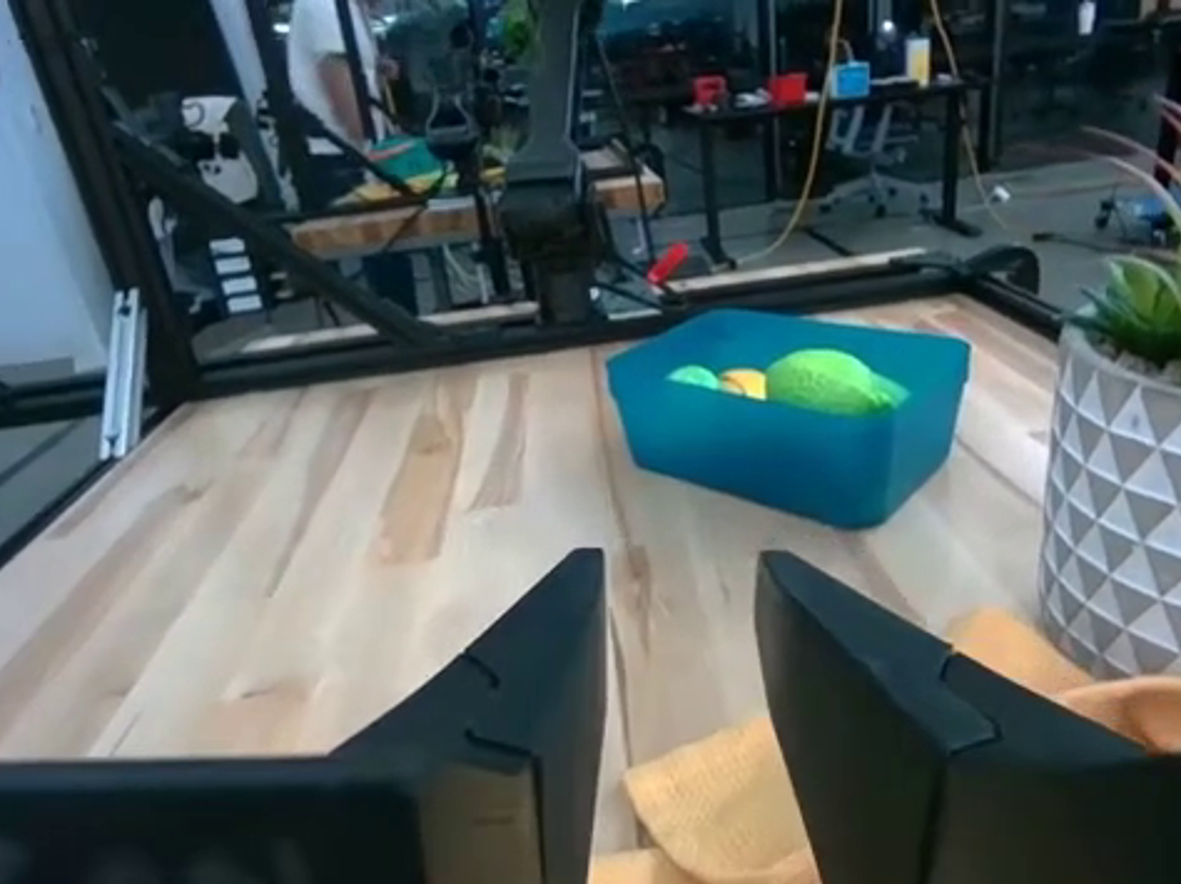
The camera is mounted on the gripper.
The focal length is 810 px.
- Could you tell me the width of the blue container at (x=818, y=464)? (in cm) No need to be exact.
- 19cm
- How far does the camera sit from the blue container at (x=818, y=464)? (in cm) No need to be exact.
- 41cm
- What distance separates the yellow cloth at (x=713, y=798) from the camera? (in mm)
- 272mm
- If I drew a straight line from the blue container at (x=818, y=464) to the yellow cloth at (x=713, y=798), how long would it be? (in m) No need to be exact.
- 0.19m
